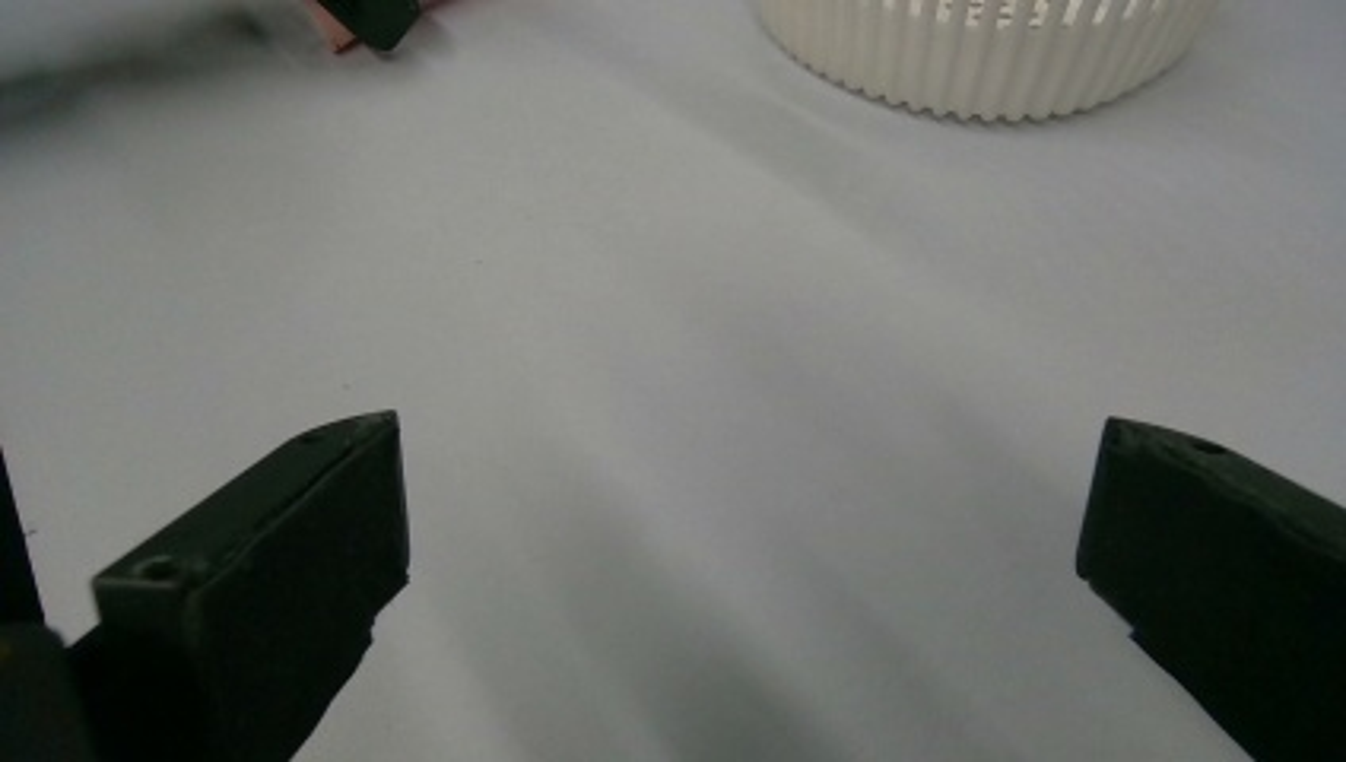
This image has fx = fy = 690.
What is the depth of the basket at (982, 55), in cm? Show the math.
True size ≈ 11.3 cm
Edges: (795, 60), (1179, 60)
Size in pixels = 1179 - 795 = 384 px
Depth = focal length × true size / size in pixels = 690 × 11.3 / 384 = 20.3 cm
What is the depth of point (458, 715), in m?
0.135
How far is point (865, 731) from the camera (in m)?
0.124
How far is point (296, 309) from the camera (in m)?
0.205
